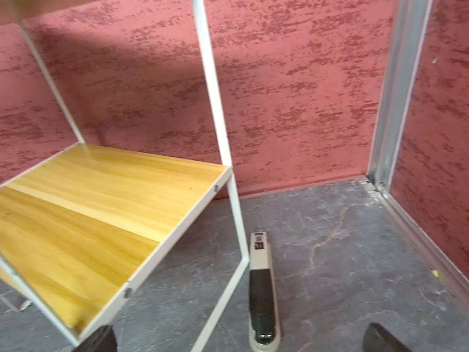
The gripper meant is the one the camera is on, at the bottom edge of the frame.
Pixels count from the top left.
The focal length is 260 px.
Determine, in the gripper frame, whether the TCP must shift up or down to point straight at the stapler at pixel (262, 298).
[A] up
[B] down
B
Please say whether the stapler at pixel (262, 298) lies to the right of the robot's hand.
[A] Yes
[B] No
A
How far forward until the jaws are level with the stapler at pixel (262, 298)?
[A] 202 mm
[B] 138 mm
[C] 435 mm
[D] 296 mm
B
